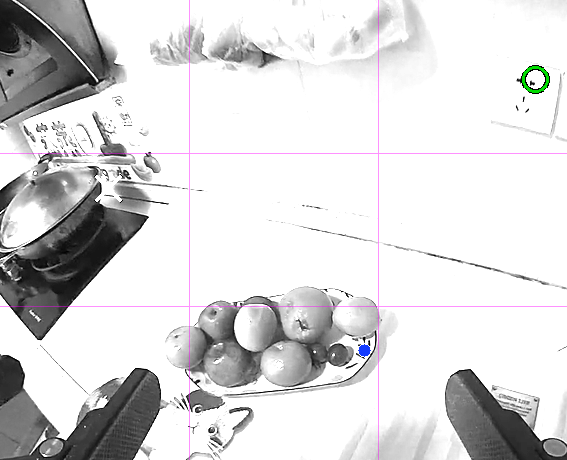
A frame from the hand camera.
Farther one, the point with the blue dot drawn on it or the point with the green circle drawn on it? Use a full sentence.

Of the point with the blue dot drawn on it and the point with the green circle drawn on it, the one farther from the camera is the point with the blue dot drawn on it.

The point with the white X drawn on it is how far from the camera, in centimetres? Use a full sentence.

Along the camera's viewing axis, the point with the white X drawn on it is 99.7 centimeters out.

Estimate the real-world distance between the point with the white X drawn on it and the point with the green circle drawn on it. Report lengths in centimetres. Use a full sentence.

The point with the white X drawn on it and the point with the green circle drawn on it are 107.5 centimeters apart.

